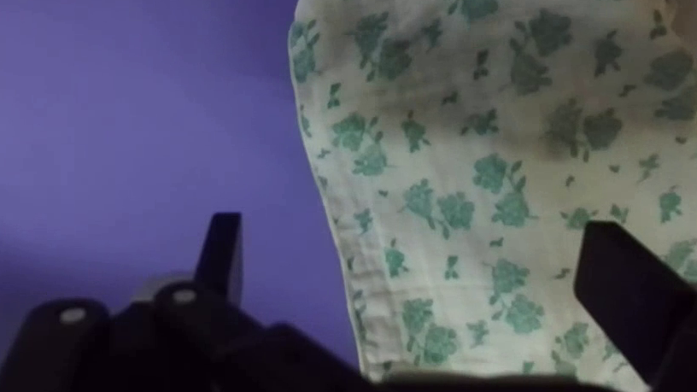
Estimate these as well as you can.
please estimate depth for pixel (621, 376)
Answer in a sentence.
The z-distance from the camera to pixel (621, 376) is 0.262 m.
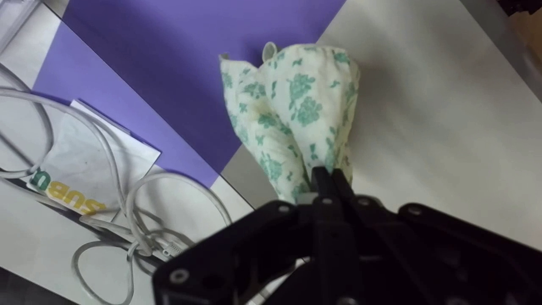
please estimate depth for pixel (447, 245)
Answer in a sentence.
The z-distance from the camera to pixel (447, 245) is 0.109 m.
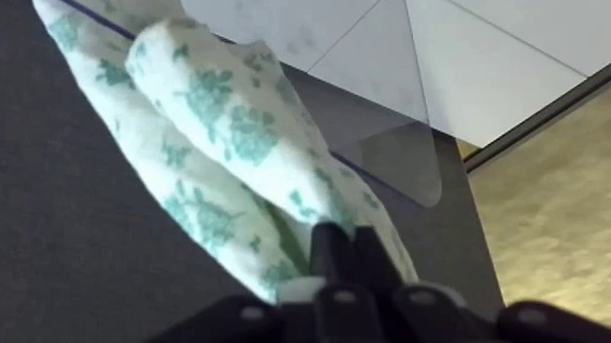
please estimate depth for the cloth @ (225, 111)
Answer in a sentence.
The z-distance from the camera to the cloth @ (225, 111) is 0.180 m.
